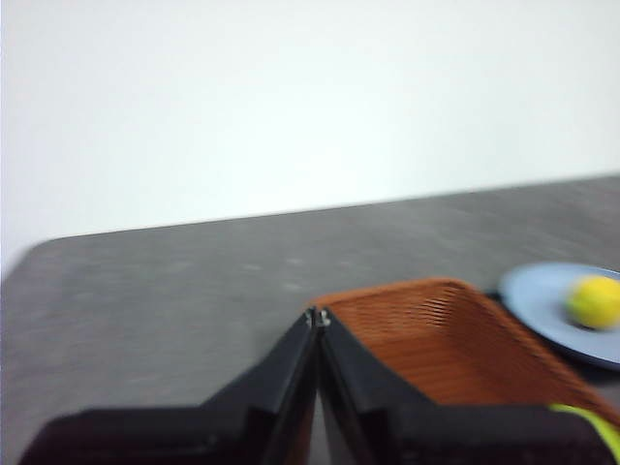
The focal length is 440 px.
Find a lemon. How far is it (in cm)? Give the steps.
Position in the image: (593, 304)
Opposite edges: (593, 276), (593, 327)
Span in the image = 327 - 276 = 51 px
True span: about 5.8 cm
Depth = focal length * true span / span in the image = 440 * 5.8 / 51 = 50.0 cm
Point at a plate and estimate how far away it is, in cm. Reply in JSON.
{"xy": [535, 290], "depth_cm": 56.4}
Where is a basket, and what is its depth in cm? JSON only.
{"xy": [436, 329], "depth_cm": 49.8}
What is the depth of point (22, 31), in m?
0.621
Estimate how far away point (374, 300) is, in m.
0.482
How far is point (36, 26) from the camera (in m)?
0.623
